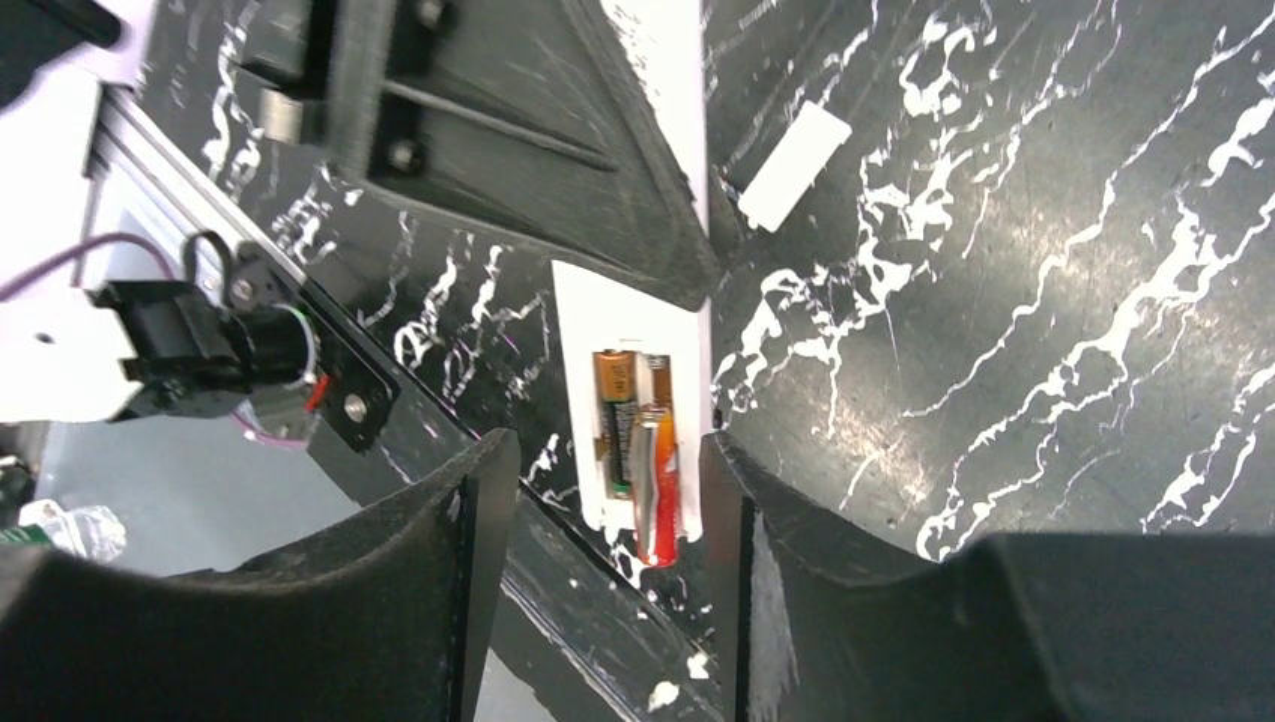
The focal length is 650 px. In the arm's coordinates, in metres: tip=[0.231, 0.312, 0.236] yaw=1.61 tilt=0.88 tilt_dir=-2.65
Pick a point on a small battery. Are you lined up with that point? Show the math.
Small battery: pixel (612, 361)
Going straight down, the gripper lands at: (647, 427)
Error right in the image ≈ -0.007 m
Error up in the image ≈ 0.017 m
Image right, in the arm's axes = (cos(yaw), sin(yaw)) = (cos(1.61), sin(1.61)) = (-0.039, 0.999)
Image up, in the arm's axes = (-sin(yaw), cos(yaw)) = (-0.999, -0.039)
Move = error right × image right + error up × image up = -0.007 × (-0.039, 0.999) + 0.017 × (-0.999, -0.039) = (-0.017, -0.008) m
New position = tip + move = (0.231, 0.312) + (-0.017, -0.008) = (0.214, 0.304) m
Distance to move = √((-0.017)² + (-0.008)²) = 0.019 m
Lined up (within 0.02 m)? 0.019 < 0.02, so yes
